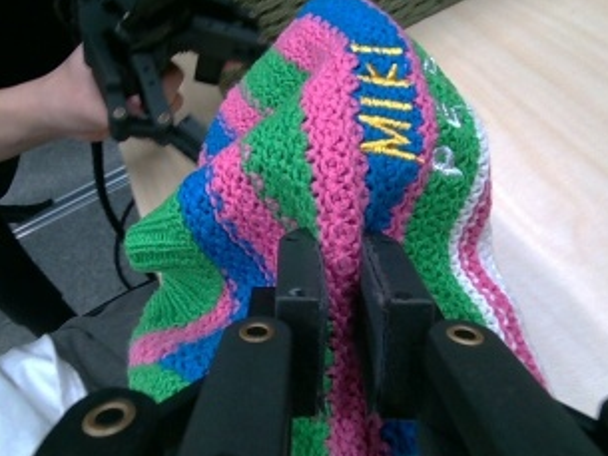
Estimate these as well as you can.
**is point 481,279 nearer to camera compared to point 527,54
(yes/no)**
yes

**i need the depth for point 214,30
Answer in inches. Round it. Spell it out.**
eleven inches

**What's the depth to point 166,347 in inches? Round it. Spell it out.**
six inches

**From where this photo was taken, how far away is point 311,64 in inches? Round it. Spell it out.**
six inches

